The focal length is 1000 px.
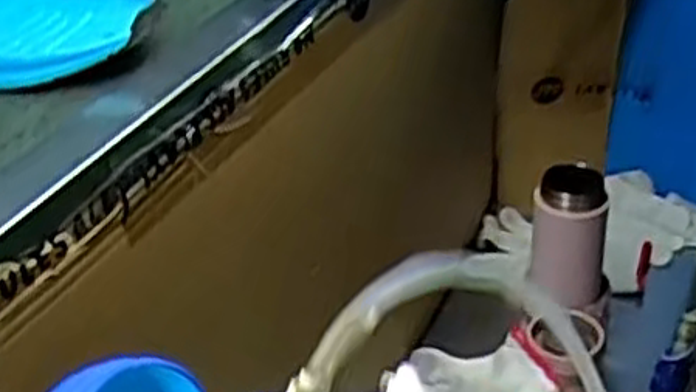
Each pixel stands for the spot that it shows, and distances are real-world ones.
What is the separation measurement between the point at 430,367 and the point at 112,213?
1.660 ft

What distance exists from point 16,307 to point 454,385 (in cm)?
55.3

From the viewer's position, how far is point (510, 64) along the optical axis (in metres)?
1.065

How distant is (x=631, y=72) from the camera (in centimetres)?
112.1

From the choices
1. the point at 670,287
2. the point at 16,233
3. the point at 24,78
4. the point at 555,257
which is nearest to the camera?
the point at 16,233

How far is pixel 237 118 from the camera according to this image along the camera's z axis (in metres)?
0.614

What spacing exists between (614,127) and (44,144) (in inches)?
32.56

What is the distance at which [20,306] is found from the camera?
0.464 meters

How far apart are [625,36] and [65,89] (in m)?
0.688

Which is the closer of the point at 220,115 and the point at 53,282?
the point at 53,282

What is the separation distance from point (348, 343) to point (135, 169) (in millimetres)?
272

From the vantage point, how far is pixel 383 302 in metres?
0.298

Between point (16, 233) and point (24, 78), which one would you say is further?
point (24, 78)

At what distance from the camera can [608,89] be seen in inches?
43.92

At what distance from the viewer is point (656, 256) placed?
3.664 feet

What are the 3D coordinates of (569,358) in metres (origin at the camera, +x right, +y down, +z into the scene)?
(0.202, 0.149, 0.932)

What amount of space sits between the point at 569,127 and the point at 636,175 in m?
0.095

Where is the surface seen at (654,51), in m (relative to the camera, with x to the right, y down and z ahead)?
(0.339, -0.160, 1.128)

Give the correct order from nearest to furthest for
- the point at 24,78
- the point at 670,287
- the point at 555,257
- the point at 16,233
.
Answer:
the point at 16,233 < the point at 24,78 < the point at 555,257 < the point at 670,287

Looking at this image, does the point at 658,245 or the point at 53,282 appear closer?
the point at 53,282

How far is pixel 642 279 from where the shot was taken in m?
1.089

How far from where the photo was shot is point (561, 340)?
93.5cm

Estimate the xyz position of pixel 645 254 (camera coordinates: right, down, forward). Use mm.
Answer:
(322, 64, 1108)
